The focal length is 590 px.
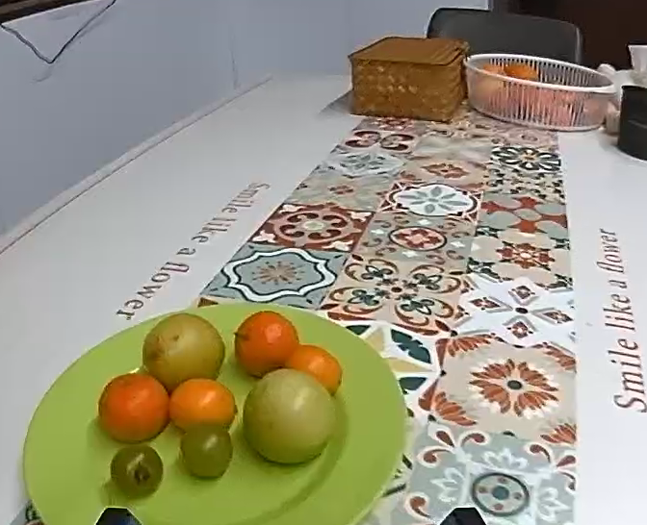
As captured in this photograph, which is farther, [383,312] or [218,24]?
[218,24]

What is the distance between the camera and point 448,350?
39.7cm

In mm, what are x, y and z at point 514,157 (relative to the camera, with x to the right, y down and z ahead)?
(247, -142, 741)

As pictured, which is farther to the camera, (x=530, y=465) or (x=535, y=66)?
(x=535, y=66)

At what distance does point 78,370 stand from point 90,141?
1.19 m

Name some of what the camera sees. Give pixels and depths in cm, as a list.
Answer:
- green plate (338, 514): 26.0 cm

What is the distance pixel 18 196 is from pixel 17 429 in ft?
3.35

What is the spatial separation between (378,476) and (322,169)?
477mm

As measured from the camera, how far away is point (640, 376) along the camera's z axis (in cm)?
36.8

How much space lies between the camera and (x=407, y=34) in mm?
1854

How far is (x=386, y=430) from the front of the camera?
0.31 m

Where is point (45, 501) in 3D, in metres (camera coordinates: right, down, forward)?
(-0.145, 0.120, 0.265)

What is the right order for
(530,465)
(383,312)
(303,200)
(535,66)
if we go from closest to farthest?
(530,465) < (383,312) < (303,200) < (535,66)

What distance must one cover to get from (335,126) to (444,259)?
0.42 metres

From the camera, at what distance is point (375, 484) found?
0.902 ft

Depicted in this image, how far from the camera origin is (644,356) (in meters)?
0.39

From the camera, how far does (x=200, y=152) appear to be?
2.609 feet

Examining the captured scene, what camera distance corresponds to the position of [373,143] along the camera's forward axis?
2.597 ft
